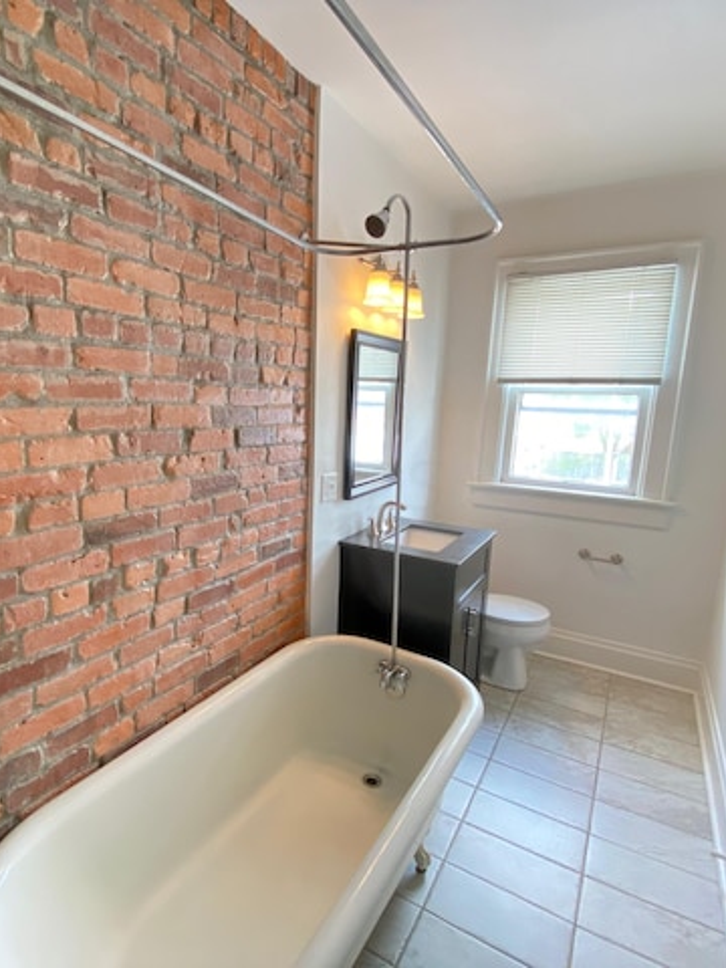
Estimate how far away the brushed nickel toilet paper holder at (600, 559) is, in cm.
284.2
